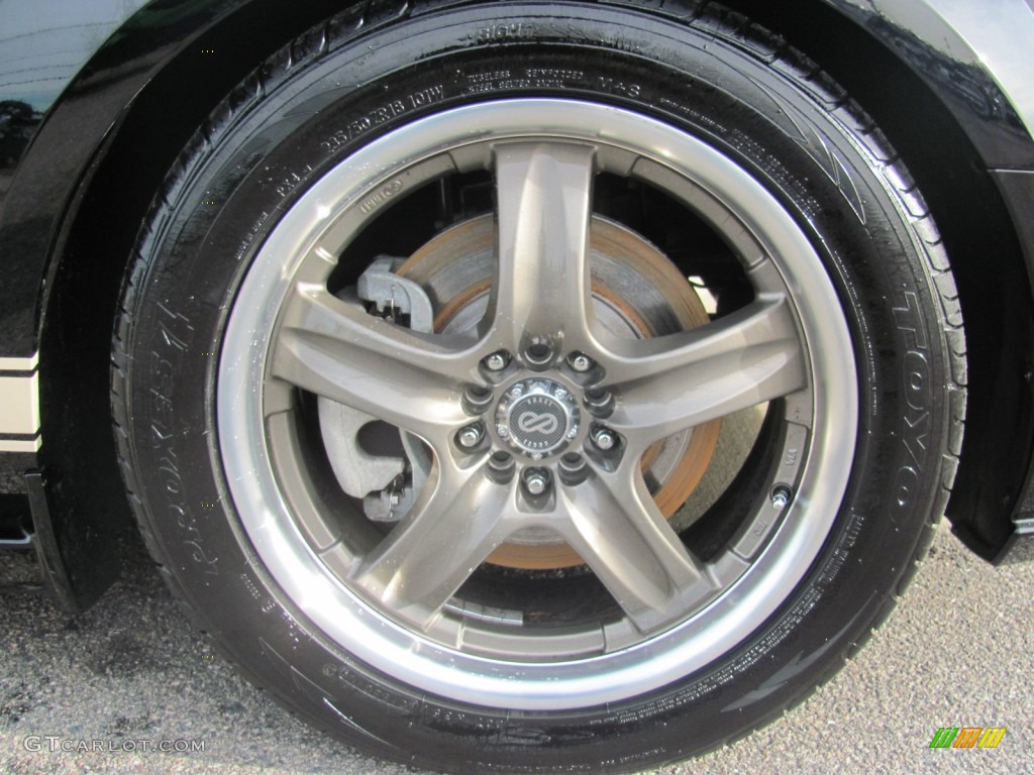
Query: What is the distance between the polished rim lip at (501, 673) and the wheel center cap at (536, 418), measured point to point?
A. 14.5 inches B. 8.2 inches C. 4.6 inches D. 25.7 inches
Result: B
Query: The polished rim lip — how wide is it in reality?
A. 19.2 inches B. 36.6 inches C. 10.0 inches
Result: A
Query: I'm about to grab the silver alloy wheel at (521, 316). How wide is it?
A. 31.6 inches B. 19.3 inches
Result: B
